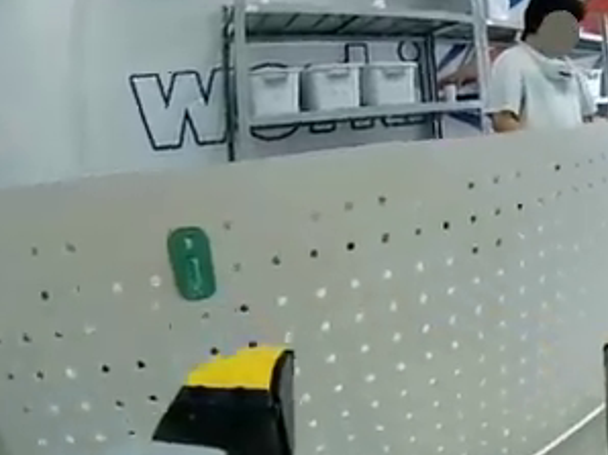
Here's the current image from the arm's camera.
From this vantage point, how far off is the point at 584,360 in centimetres? No need to be exact.
Answer: 39
Estimate how far from the lens the point at 517,68 is. In centimetres, please. No need to be exact.
Answer: 139
What is the distance between the point at 125,386 and the point at 517,68, measured point to point in centimetres? No need to be exact.
Answer: 161
The point at 537,92 and the point at 125,386: which one is nearer to the camera?
Answer: point at 125,386
Compute the depth of the point at 305,5 in camera coordinates. In centimetres, please. No need to be exact.
Answer: 205
Which is farther out, the point at 323,302 or the point at 447,433?
Answer: point at 447,433
